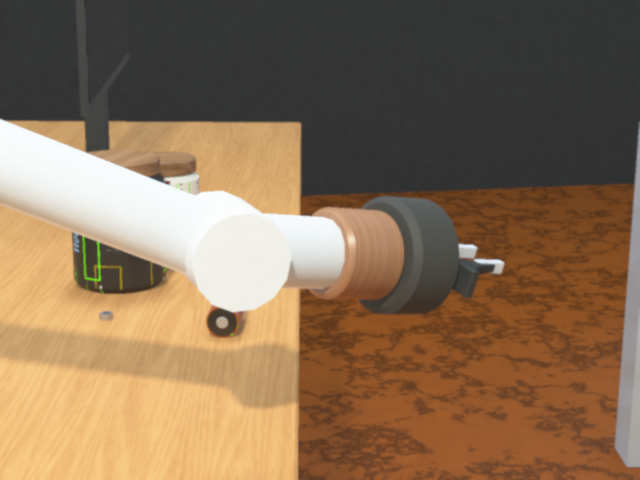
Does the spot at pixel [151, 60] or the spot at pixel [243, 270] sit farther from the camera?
The spot at pixel [151, 60]
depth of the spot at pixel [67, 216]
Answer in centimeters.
Roughly 63.2 cm
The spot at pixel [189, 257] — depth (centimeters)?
Roughly 63.8 cm
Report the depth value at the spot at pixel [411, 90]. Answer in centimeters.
Roughly 472.5 cm
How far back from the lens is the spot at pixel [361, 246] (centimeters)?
Roughly 69.3 cm
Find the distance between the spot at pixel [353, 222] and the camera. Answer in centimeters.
Roughly 69.8 cm
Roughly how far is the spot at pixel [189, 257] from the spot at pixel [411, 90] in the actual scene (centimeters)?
Roughly 415.8 cm
